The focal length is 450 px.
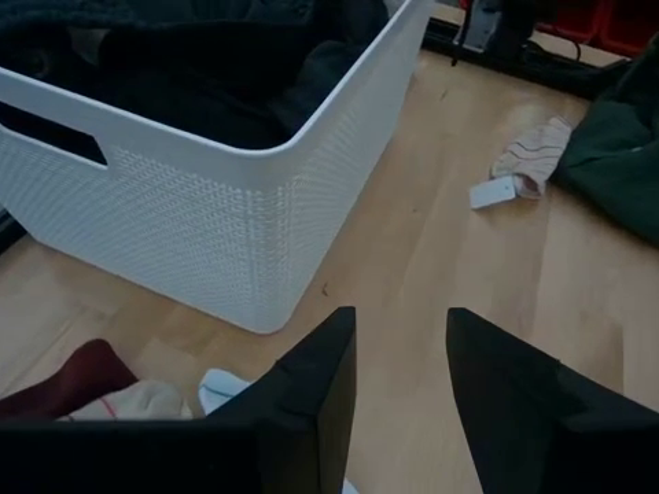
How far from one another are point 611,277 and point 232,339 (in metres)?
0.381

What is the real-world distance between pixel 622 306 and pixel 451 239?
181 millimetres

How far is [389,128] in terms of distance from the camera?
47.8cm

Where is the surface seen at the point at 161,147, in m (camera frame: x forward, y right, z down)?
(0.223, -0.081, -0.048)

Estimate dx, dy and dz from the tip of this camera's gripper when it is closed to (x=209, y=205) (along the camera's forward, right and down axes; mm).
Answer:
(138, -83, -43)

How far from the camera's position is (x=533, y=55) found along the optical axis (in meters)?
0.669

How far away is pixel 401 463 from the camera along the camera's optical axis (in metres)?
0.320

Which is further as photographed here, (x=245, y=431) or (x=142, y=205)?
(x=142, y=205)

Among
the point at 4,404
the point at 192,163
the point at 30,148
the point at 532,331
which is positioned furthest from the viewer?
the point at 532,331

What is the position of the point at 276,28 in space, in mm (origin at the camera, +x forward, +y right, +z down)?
(333, -39, -162)

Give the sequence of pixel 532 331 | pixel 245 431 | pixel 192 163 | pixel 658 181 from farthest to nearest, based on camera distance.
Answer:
pixel 658 181 > pixel 532 331 > pixel 192 163 > pixel 245 431

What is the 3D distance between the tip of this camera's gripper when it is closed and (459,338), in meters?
0.019

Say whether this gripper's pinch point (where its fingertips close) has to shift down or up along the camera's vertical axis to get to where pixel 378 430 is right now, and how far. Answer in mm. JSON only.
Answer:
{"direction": "down", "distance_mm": 119}

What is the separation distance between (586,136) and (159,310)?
52.8cm

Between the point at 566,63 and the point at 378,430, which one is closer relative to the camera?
the point at 378,430

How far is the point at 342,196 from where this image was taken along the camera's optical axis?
1.264 feet

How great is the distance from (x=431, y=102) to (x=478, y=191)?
0.594 ft

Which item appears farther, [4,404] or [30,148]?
[4,404]

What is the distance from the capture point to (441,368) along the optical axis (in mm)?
368

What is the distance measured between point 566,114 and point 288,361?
67.9cm

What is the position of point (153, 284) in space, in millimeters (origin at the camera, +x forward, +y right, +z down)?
(384, -147, 32)

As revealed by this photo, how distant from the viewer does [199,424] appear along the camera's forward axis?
36 millimetres

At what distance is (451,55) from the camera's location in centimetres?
69.1

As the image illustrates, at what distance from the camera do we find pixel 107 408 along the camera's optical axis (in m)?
0.309

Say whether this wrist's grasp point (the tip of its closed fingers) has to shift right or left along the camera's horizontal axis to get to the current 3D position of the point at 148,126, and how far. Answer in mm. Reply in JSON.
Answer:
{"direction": "left", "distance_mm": 103}

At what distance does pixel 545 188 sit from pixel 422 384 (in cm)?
30.5

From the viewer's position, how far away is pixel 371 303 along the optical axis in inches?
15.83
